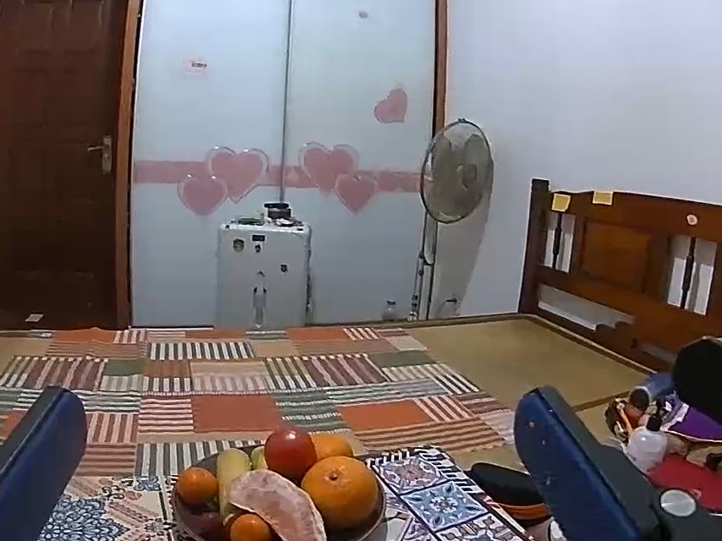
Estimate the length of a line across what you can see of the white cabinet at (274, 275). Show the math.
Actual size ~ 36.6 cm
Edges: (217, 274), (309, 277)
Apparent size = sqrt((309 - 217)**2 + (277 - 274)**2) = 92 px
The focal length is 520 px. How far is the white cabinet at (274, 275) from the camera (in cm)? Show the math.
Depth = focal length * actual size / apparent size = 520 * 36.6 / 92 = 206.9 cm
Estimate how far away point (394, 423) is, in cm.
102.1
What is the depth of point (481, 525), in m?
0.420
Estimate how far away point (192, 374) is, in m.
1.222
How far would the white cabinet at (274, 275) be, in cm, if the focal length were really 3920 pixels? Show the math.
Depth = focal length * actual size / apparent size = 3920 * 36.6 / 92 = 1559.5 cm
